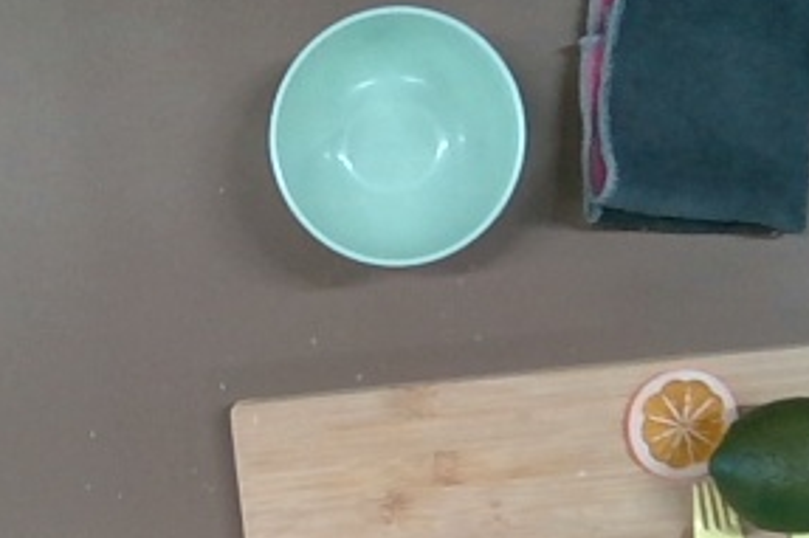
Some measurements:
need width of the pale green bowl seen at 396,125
roughly 0.121m

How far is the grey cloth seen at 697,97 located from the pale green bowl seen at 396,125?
roughly 0.150m

